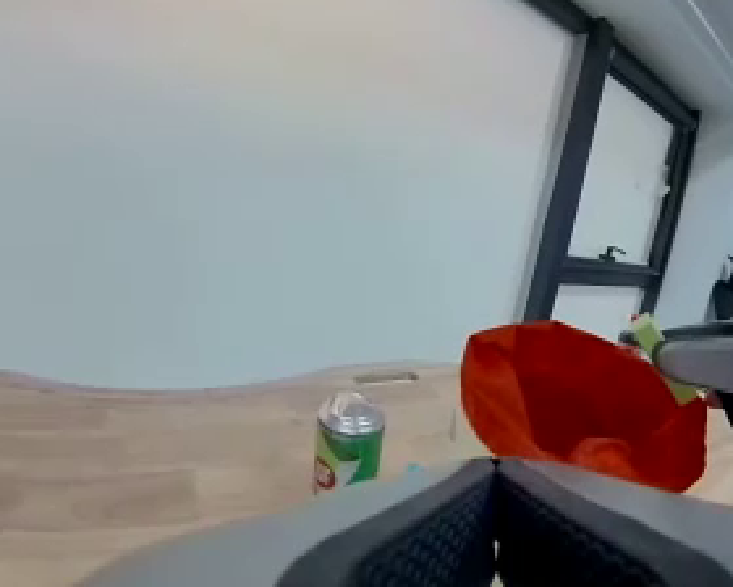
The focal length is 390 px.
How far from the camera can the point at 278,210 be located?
914 millimetres

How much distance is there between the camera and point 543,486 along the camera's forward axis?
8.5 cm

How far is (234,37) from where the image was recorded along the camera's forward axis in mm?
760

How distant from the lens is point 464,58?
955mm

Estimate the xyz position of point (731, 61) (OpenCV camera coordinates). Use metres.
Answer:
(1.374, -0.937, 0.965)

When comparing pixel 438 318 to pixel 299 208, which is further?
pixel 438 318

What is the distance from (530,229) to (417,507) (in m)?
1.29

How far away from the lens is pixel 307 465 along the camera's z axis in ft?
1.53

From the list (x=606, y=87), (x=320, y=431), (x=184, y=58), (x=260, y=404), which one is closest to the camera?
(x=320, y=431)

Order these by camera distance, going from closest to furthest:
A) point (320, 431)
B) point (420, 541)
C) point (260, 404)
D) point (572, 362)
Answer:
point (420, 541), point (572, 362), point (320, 431), point (260, 404)

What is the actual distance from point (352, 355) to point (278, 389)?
1.587 ft

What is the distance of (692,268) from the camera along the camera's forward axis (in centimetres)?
146.7

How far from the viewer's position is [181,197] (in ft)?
2.72

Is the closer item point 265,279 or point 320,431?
point 320,431

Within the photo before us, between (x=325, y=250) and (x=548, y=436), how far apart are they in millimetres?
758

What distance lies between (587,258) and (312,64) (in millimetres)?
1207

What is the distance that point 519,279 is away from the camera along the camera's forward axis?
1283 millimetres

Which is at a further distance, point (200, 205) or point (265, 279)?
point (265, 279)

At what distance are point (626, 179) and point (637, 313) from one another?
2.435 ft

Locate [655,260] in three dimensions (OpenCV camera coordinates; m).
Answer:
(1.403, -0.151, 1.591)

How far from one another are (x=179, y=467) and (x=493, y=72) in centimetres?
115.0

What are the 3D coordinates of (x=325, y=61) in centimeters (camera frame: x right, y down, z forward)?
(-11.5, -52.0, 84.3)

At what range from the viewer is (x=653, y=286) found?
5.349 feet
